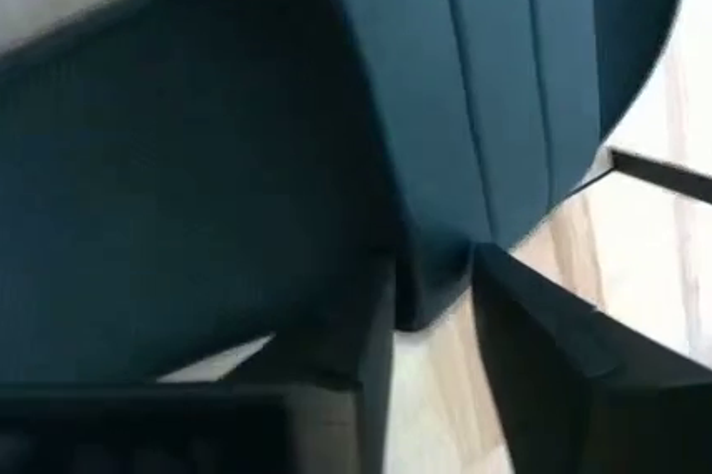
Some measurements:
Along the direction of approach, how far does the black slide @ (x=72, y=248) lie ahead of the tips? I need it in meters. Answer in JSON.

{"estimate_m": 0.014}

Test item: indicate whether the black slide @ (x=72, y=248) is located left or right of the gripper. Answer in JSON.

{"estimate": "left"}

